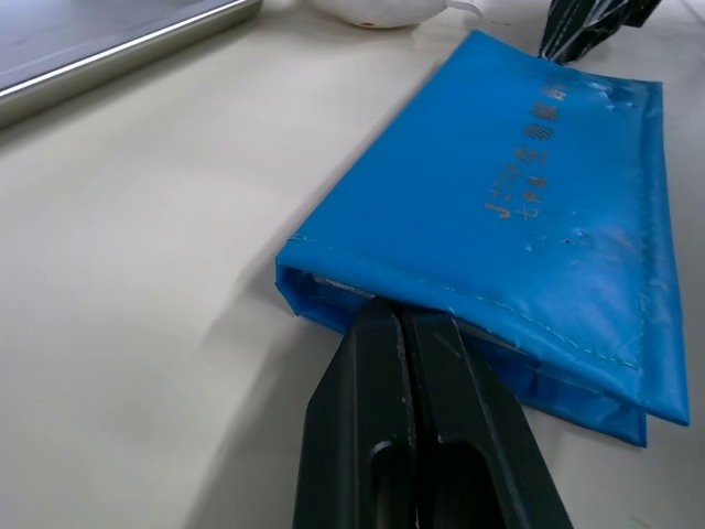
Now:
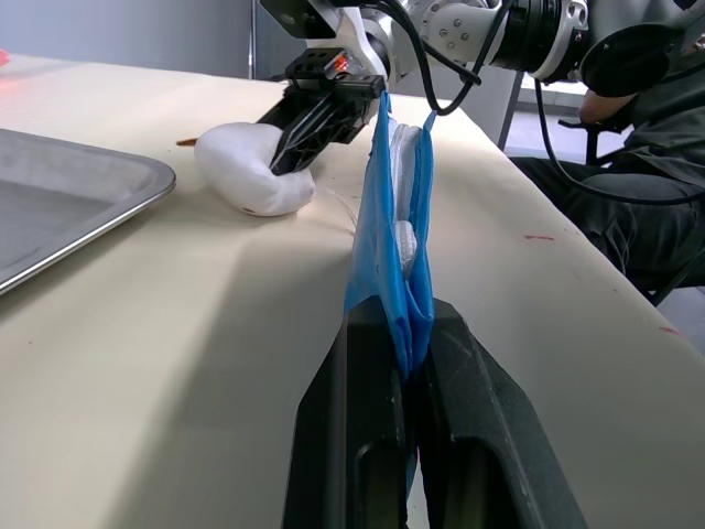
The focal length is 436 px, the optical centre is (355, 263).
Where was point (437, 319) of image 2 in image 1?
on the gripper
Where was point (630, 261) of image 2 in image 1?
out of view
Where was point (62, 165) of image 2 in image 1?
out of view
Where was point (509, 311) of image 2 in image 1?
[674, 160]
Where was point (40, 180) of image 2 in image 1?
out of view
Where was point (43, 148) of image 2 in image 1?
out of view
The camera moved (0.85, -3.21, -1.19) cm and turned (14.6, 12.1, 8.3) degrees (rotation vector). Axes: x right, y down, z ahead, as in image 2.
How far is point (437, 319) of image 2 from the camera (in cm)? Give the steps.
In image 1: it moves with the camera, so can't triangulate
Depth: about 7.6 cm
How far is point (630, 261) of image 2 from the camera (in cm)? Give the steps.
In image 1: out of view, so can't triangulate
Depth: about 89.8 cm
